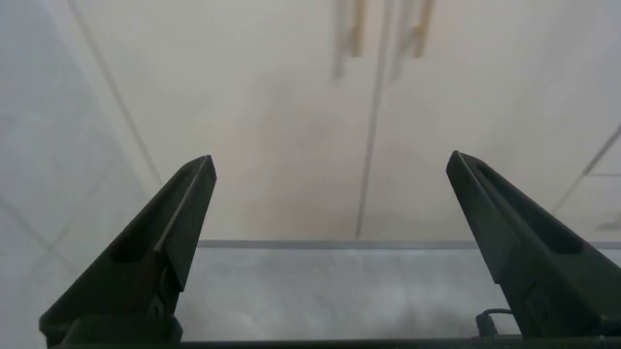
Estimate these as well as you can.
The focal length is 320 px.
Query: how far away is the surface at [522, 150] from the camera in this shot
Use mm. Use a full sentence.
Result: From the lens, the surface at [522, 150] is about 520 mm away.
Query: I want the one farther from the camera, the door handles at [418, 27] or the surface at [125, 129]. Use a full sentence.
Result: Given the door handles at [418, 27] and the surface at [125, 129], the farther one from the lens is the surface at [125, 129].
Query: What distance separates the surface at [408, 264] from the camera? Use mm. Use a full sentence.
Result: The surface at [408, 264] lies at roughly 771 mm from the camera.
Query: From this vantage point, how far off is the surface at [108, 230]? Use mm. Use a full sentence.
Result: The camera's distance to the surface at [108, 230] comes out to 606 mm.
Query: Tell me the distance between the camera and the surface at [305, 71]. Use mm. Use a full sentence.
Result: The z-distance from the camera to the surface at [305, 71] is 426 mm.
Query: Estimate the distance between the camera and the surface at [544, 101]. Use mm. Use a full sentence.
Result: From the viewpoint of this photo, the surface at [544, 101] is 455 mm away.
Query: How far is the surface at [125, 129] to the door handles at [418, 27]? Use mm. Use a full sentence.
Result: The segment joining the surface at [125, 129] and the door handles at [418, 27] has a length of 452 mm.
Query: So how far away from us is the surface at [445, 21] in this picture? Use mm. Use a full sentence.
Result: Relative to the camera, the surface at [445, 21] sits at a depth of 379 mm.
